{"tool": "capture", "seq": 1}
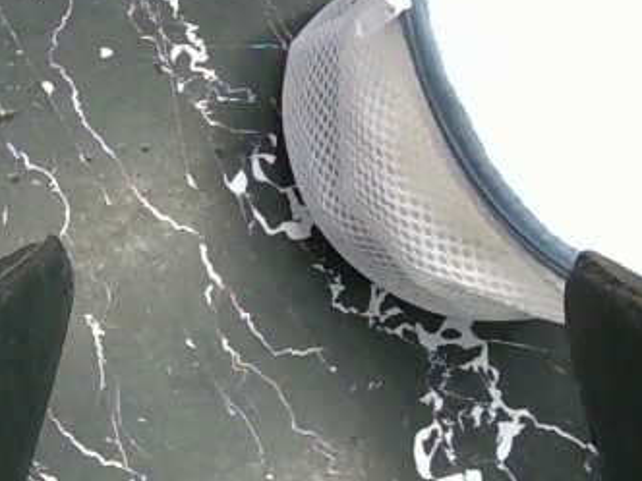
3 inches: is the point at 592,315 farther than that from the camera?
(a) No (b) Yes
b
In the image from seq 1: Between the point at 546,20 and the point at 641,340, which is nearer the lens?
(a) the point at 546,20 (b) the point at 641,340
b
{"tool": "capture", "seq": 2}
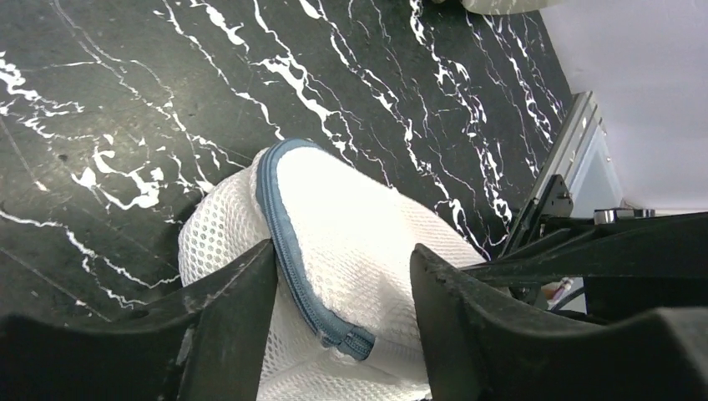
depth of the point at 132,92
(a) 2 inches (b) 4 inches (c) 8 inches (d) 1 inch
c
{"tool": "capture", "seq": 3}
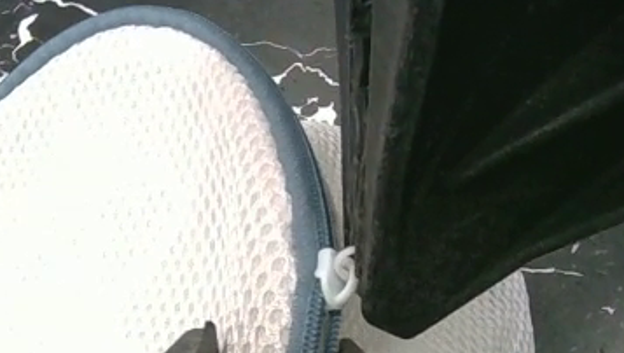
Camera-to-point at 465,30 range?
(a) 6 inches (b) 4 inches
b
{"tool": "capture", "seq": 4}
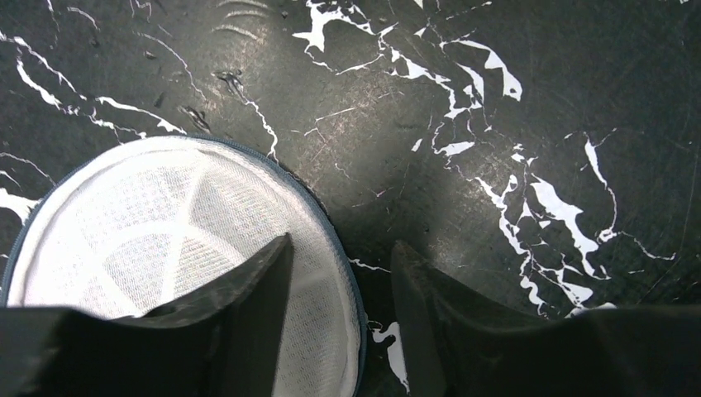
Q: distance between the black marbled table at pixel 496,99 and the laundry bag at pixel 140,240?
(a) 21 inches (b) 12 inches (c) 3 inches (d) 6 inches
d
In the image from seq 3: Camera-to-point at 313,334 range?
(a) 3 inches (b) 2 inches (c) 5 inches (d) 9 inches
c
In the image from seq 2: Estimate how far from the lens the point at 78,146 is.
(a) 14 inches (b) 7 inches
b
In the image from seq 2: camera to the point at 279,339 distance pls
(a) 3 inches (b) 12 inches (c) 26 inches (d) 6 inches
d
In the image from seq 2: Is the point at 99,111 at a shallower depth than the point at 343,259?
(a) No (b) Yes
a
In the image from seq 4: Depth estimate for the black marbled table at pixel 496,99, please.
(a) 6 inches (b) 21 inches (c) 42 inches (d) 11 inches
a
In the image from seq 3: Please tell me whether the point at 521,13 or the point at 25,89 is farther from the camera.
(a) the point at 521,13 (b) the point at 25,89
b
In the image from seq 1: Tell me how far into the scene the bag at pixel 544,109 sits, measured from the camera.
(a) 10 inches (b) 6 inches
a
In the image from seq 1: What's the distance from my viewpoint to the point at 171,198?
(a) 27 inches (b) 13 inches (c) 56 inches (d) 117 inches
b
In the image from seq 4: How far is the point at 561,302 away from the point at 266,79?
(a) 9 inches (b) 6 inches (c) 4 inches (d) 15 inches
b
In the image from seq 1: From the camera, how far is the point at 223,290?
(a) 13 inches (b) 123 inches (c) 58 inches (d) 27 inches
a
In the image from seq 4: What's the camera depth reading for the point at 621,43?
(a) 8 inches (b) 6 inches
b
